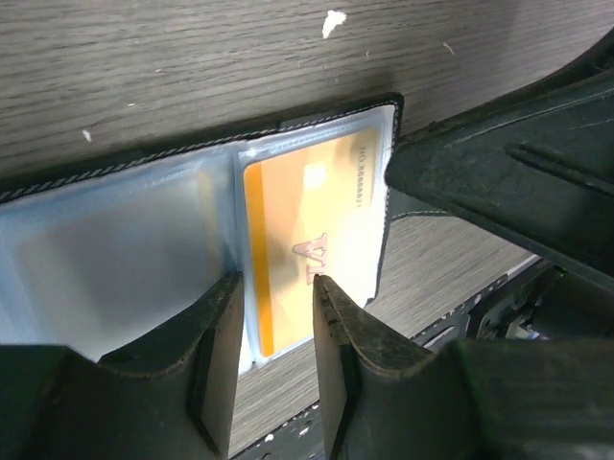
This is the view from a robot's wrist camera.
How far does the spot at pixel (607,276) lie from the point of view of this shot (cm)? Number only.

11.8

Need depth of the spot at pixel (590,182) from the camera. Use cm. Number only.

11.8

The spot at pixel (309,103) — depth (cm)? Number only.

14.1

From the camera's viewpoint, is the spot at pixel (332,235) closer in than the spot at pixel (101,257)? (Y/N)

N

